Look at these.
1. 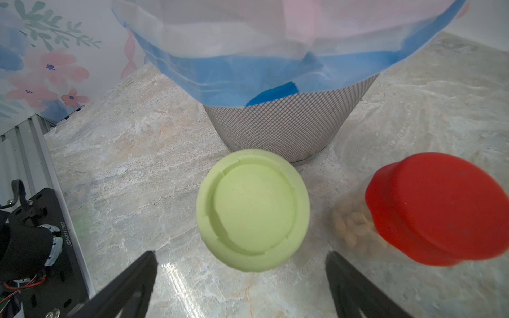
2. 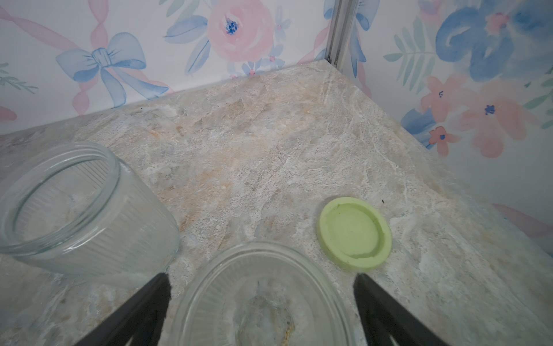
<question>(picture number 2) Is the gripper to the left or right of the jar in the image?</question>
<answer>right</answer>
